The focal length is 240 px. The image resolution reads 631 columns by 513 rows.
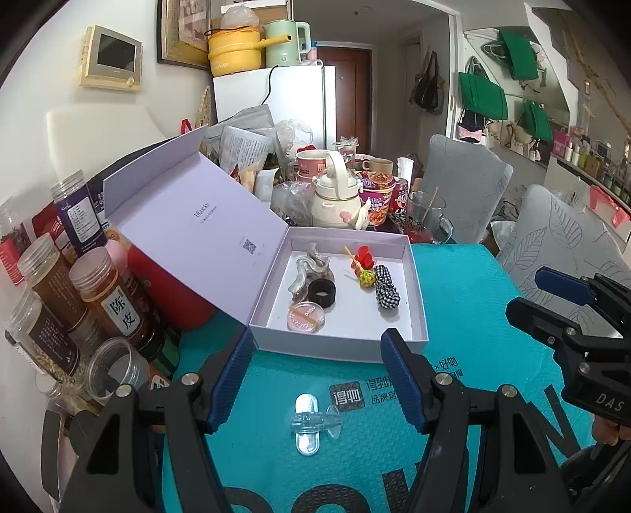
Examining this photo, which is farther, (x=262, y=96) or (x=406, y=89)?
(x=406, y=89)

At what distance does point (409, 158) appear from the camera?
7.170ft

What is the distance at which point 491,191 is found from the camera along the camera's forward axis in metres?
0.597

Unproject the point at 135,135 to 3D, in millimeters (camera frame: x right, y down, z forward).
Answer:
(-418, -309, 388)

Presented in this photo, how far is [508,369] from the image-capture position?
254 mm

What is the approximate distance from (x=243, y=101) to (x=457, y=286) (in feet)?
3.248

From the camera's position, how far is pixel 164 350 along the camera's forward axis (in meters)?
0.267

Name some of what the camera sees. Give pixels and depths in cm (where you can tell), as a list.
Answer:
- teal mat (465, 316): 33.9 cm
- clear clip (313, 424)
- open box (343, 343): 27.6 cm

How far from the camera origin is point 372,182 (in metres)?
0.535

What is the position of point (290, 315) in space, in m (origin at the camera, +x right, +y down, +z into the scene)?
(-0.034, 0.070, 0.345)

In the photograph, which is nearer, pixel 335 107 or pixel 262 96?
pixel 262 96

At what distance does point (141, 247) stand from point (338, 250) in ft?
1.106

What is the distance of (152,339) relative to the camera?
0.248 m

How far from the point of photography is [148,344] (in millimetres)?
241

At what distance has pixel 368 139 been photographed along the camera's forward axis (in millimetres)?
3493

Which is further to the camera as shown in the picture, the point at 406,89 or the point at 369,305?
the point at 406,89

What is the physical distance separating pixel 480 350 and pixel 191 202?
1.567 ft

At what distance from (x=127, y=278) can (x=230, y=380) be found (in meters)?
0.294
